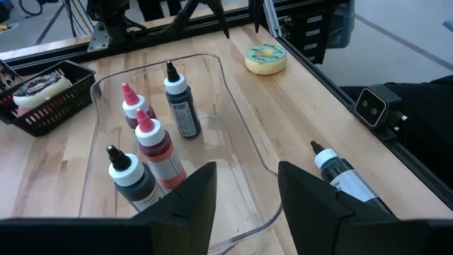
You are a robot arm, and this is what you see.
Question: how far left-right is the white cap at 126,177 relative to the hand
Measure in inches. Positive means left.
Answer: +4.0

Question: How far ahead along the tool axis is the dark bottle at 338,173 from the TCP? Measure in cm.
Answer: 12.6

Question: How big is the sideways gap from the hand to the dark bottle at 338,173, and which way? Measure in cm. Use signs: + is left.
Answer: -11.2

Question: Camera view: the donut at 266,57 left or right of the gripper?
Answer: right

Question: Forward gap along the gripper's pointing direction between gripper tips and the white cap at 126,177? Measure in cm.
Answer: 8.0

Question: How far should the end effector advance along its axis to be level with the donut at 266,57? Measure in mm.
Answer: 366

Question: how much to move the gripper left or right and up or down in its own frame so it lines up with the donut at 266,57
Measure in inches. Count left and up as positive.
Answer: -2.4, +1.4

